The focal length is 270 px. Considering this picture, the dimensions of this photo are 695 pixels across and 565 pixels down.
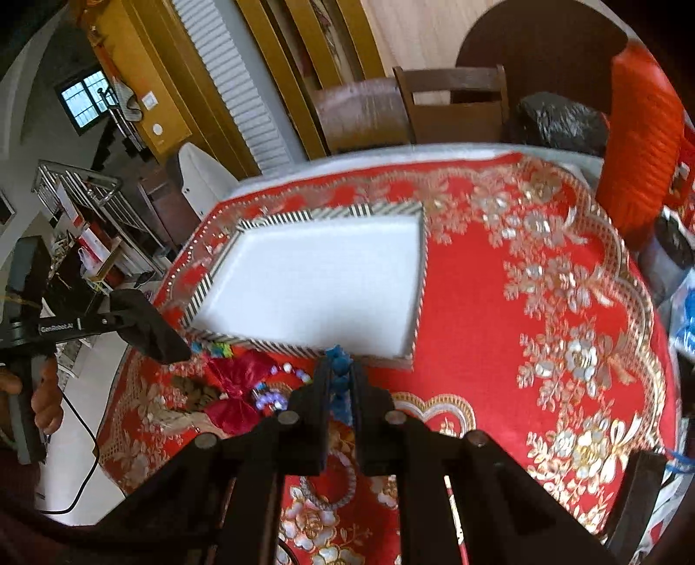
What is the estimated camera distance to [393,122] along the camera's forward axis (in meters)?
0.820

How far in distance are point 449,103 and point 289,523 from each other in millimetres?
1088

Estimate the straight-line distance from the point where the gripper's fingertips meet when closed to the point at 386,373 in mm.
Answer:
145

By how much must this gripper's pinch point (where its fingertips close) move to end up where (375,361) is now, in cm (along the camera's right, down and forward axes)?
(3.6, 2.5, 11.8)

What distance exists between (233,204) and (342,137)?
0.588 metres

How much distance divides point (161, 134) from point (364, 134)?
39.31 inches

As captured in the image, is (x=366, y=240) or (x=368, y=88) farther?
(x=368, y=88)

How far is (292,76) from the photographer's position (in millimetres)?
780

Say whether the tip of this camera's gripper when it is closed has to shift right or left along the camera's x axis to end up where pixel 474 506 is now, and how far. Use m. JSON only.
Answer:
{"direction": "right", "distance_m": 0.036}

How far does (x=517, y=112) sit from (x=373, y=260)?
0.730m

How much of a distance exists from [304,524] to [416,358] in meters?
0.205

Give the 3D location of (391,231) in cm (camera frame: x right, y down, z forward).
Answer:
(8.1, -9.6, 37.5)

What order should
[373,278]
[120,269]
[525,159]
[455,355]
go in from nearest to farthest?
[455,355], [373,278], [525,159], [120,269]

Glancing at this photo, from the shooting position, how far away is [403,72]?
0.609 meters

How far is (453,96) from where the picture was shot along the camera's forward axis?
654 millimetres

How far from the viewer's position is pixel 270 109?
0.939 m

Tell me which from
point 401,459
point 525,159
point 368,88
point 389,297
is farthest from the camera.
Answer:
point 368,88

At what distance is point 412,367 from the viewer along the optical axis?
24.2 cm

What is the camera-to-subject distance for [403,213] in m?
0.362

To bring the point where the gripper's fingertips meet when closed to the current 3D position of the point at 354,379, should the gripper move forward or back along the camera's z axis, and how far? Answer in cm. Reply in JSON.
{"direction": "back", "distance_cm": 2.3}

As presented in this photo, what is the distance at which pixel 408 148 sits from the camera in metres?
0.538

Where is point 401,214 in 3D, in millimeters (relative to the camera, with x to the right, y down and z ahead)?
(95, -119, 365)

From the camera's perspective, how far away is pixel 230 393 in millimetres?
264

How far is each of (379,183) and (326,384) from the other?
0.454 m

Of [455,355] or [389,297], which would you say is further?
[389,297]

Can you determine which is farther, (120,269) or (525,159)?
(120,269)

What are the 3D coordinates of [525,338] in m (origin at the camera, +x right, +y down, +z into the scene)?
(0.200, 0.044, 0.226)
